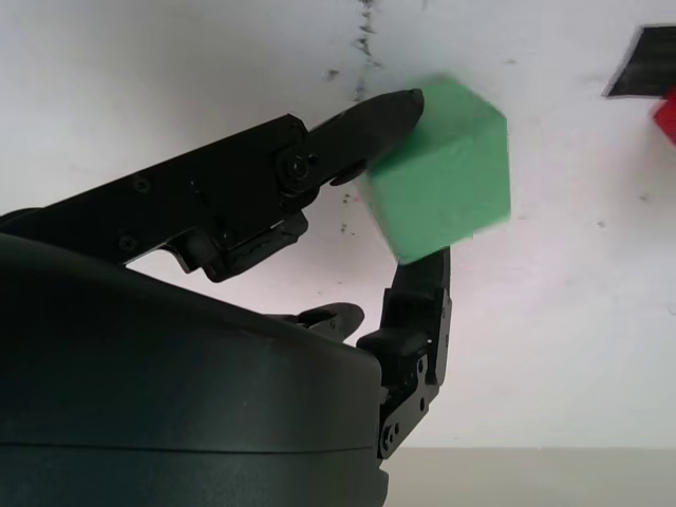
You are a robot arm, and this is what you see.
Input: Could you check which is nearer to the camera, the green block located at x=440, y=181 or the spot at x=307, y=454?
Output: The spot at x=307, y=454.
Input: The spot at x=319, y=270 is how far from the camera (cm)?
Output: The spot at x=319, y=270 sits about 28.3cm away.
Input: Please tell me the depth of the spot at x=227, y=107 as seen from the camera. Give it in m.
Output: It's 0.189m away.
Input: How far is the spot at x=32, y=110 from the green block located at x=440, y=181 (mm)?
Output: They're about 195mm apart.
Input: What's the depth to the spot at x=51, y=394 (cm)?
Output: Its depth is about 5.2cm.
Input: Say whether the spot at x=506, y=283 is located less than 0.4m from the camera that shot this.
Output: Yes.
